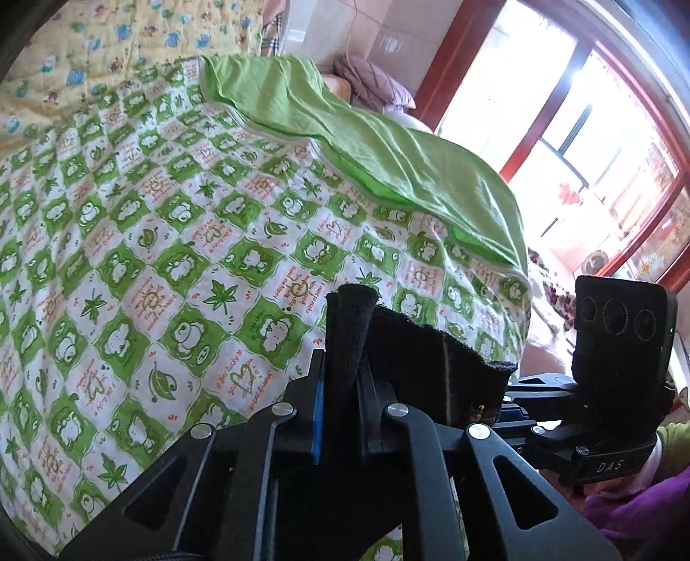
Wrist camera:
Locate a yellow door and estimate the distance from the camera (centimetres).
not in the image
Check whether the camera can see a plain green blanket.
yes
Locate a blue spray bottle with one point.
not in view
